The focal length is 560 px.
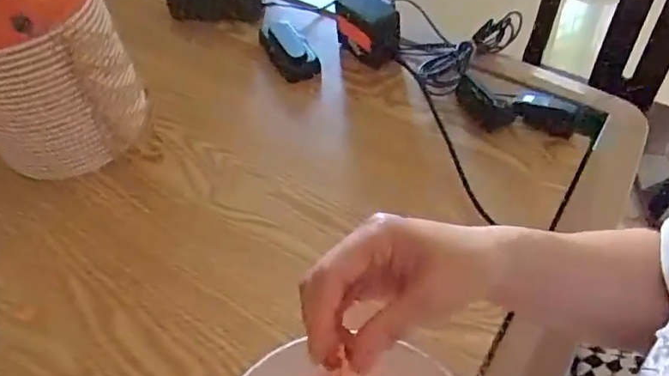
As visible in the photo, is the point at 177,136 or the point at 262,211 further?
the point at 177,136

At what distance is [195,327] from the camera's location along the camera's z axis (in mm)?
514

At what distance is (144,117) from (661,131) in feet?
3.38

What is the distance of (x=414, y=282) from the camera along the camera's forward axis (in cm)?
30.5

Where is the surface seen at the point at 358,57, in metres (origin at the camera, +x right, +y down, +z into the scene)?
(0.031, -0.167, 0.701)

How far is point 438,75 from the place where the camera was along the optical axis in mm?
676

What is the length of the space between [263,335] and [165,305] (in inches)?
3.83

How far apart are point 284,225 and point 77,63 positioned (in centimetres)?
24.8

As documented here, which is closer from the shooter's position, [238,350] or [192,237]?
[238,350]

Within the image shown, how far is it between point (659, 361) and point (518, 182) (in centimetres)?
28.7

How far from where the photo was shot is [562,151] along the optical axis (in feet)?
2.00

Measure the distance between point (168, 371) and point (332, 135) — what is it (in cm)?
30.9

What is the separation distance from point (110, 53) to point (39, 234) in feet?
0.64

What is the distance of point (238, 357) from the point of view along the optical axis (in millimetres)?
493

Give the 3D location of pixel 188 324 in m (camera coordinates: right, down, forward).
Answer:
(-0.128, 0.118, 0.517)

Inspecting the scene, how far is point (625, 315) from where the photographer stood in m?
0.38

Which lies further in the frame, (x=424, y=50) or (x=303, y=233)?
(x=424, y=50)

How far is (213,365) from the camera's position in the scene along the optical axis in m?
0.49

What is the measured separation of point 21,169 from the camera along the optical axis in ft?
2.04

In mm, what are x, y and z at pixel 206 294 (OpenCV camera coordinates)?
(-117, 95, 533)

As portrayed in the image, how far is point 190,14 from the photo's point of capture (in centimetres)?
78.3

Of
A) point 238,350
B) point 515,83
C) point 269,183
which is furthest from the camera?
point 515,83

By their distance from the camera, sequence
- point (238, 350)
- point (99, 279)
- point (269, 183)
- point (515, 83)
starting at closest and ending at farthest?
point (238, 350)
point (99, 279)
point (269, 183)
point (515, 83)
